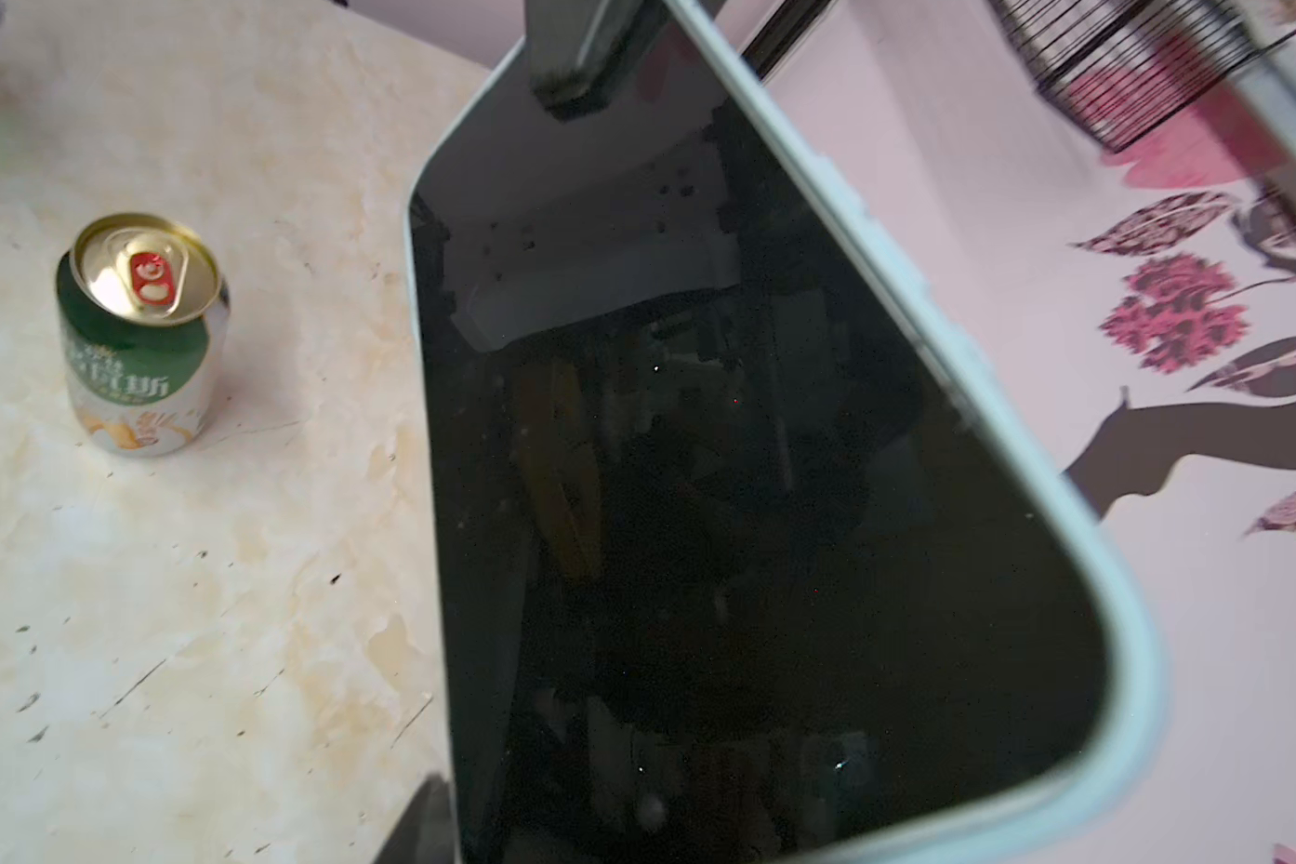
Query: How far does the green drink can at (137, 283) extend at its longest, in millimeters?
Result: 115
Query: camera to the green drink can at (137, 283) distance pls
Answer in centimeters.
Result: 26.1
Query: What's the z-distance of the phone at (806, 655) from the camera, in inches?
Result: 2.7
